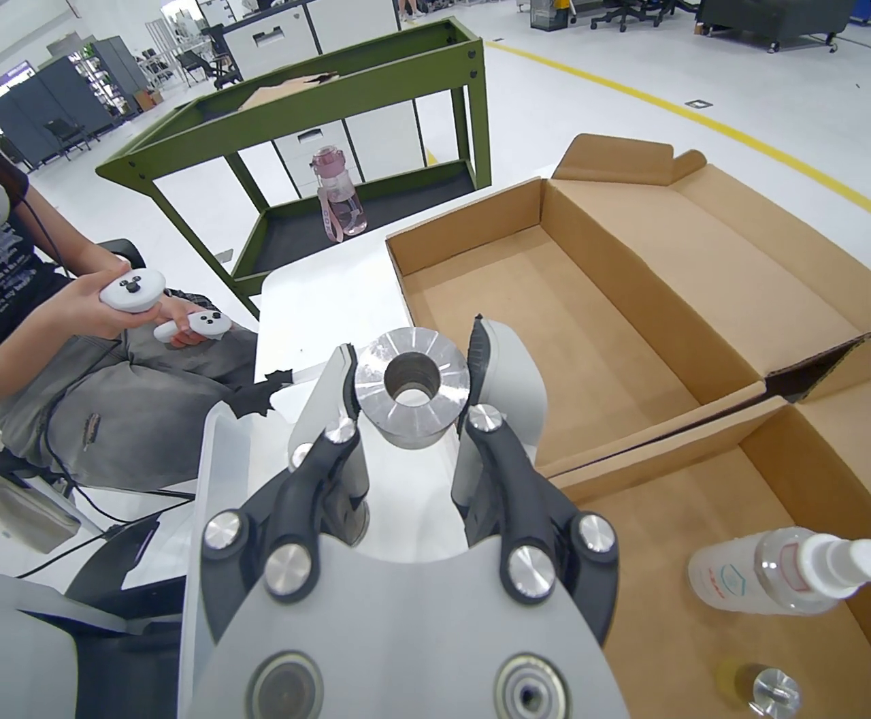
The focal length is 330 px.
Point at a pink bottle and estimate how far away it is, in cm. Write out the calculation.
Location: (338, 193)
Edge pixels: (319, 199), (355, 186)
Span in pixels = √((355 - 319)² + (199 - 186)²) = 38 px
Actual span ≈ 9.6 cm
Distance from the camera = focal length × actual span / span in pixels = 330 × 9.6 / 38 = 83.4 cm
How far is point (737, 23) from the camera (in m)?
2.013
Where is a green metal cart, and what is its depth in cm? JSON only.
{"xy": [477, 109], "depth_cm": 52.2}
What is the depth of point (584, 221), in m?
0.346
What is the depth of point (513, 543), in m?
0.061
